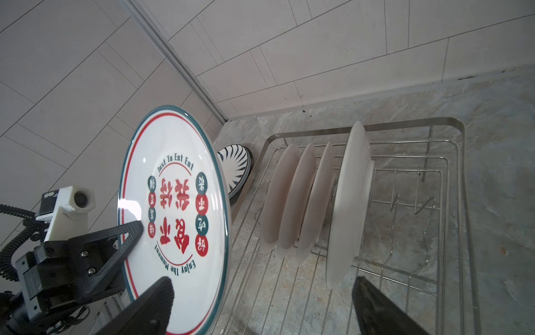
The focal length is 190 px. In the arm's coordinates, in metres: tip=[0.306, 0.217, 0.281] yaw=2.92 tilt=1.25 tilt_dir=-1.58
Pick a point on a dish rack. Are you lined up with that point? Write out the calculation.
Dish rack: at (415, 258)
Going straight down, the gripper lands at: (358, 332)
Offset right in the image ≈ 0.103 m
Offset up in the image ≈ 0.076 m
Image right, in the arm's axes = (cos(yaw), sin(yaw)) = (cos(2.92), sin(2.92)) = (-0.976, 0.220)
Image up, in the arm's axes = (-sin(yaw), cos(yaw)) = (-0.220, -0.976)
Move = offset right × image right + offset up × image up = 0.103 × (-0.976, 0.220) + 0.076 × (-0.220, -0.976) = (-0.117, -0.052) m
Goal = tip + move = (0.306, 0.217) + (-0.117, -0.052) = (0.189, 0.165) m
Length of the move = √((-0.117)² + (-0.052)²) = 0.128 m
Lined up (within 0.02 m)? 0.128 ≥ 0.02, so no
